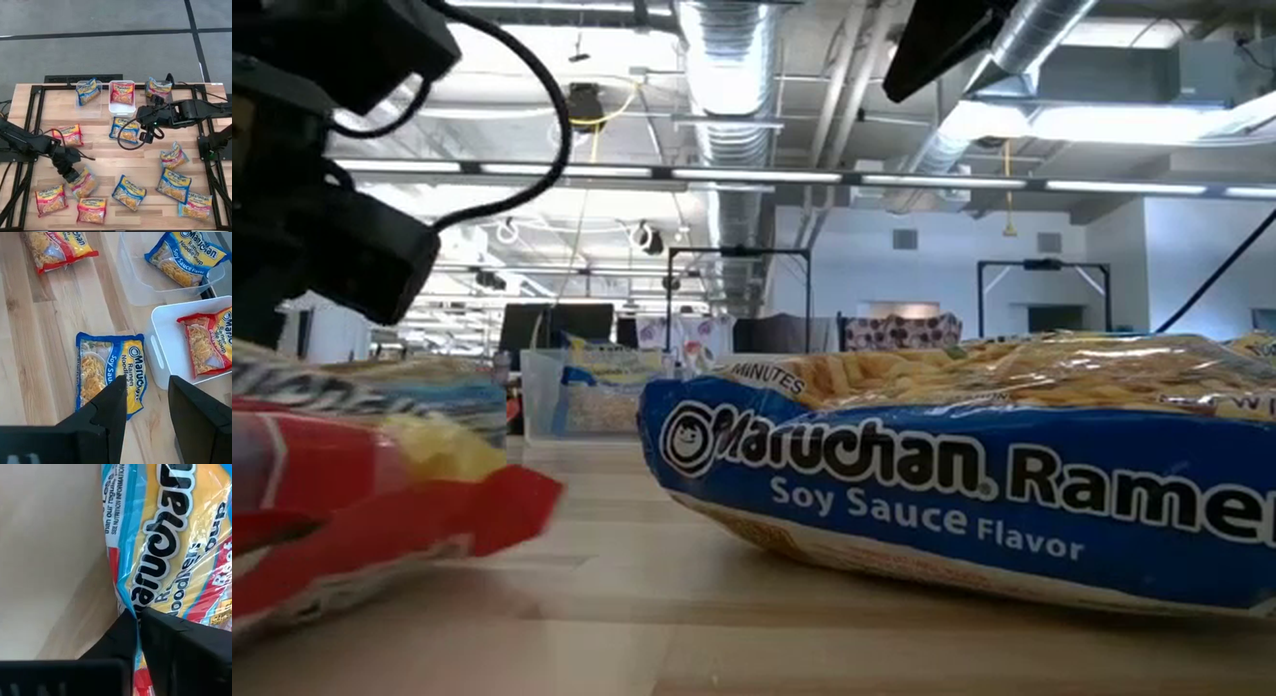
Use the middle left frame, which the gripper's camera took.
**Question:** What forward advance puts the fingertips level with the red packet located at (216, 342)?
**Answer:** approximately 273 mm

**Question:** What forward advance puts the fingertips level with the blue soy sauce packet located at (109, 371)?
**Answer:** approximately 207 mm

**Question:** What forward advance puts the fingertips level with the white bin located at (162, 354)?
**Answer:** approximately 209 mm

**Question:** Does the red packet located at (216, 342) lie on the left-hand or right-hand side of the gripper?
**Answer:** right

**Question:** What's the left-right separation from the fingertips to the blue soy sauce packet located at (109, 371)?
**Answer:** left: 42 mm

